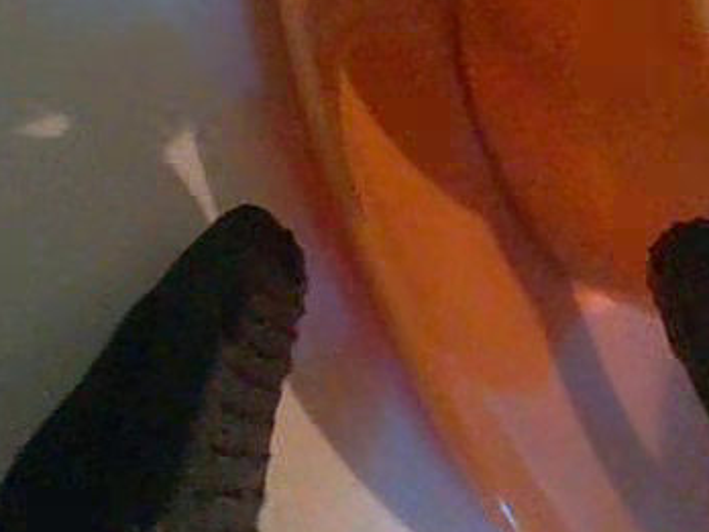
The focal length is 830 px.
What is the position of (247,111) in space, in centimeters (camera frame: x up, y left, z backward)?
(2.2, 1.5, -11.8)

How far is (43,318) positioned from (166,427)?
2.7cm

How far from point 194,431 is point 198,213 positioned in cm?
4.4

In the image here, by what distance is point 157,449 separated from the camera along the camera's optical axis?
67 millimetres

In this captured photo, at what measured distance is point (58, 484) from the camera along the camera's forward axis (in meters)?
0.065

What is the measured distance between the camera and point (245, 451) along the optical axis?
0.264 feet

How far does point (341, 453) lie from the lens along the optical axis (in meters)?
0.115

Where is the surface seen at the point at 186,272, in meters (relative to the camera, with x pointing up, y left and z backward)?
(0.000, 0.017, -0.084)

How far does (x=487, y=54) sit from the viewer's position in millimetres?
165

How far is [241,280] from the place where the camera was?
0.084 m

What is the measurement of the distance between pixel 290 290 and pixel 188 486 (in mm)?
32

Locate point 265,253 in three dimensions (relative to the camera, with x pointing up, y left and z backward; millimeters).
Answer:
(2, 9, -90)

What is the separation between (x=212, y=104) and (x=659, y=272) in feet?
0.209

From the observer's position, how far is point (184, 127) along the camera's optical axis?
0.359 feet

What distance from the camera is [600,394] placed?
17.3 cm

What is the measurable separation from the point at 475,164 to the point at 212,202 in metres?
0.074

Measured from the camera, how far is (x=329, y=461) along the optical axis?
11.4 cm
